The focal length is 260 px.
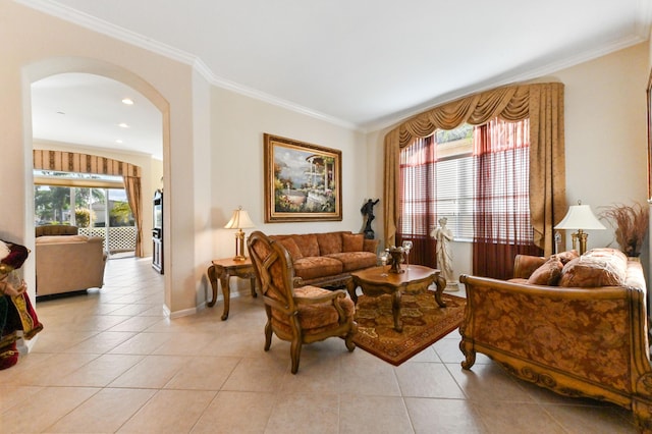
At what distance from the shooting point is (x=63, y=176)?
688 centimetres

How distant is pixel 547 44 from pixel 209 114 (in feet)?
14.1

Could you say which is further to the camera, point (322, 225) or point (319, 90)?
point (322, 225)

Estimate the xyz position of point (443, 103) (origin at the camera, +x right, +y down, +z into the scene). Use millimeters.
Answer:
(2046, -1975, 4453)

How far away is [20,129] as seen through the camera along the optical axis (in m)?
2.26

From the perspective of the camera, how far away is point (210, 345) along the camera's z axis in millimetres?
2404

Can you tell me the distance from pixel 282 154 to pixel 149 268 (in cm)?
438

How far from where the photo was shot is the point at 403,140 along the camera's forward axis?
197 inches

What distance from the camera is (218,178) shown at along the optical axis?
3711 millimetres

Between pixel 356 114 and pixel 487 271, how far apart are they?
363cm

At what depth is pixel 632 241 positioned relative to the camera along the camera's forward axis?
2.68m

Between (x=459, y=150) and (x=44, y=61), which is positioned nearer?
(x=44, y=61)

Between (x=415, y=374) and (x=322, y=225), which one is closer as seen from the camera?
(x=415, y=374)

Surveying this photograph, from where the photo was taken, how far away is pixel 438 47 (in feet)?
9.84

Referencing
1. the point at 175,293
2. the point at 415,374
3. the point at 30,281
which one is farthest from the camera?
the point at 175,293

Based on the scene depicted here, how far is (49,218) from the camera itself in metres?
7.00

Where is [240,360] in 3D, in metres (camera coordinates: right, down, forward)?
(-0.72, 1.21, 2.17)

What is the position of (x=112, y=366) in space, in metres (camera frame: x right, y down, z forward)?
(-1.74, 1.21, 2.08)

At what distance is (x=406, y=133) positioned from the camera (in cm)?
495

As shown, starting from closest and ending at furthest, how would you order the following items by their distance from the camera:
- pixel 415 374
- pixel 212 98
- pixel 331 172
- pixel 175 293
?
pixel 415 374
pixel 175 293
pixel 212 98
pixel 331 172

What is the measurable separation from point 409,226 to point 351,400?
151 inches

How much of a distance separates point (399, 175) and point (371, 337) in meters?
3.45

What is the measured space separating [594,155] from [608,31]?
133 centimetres
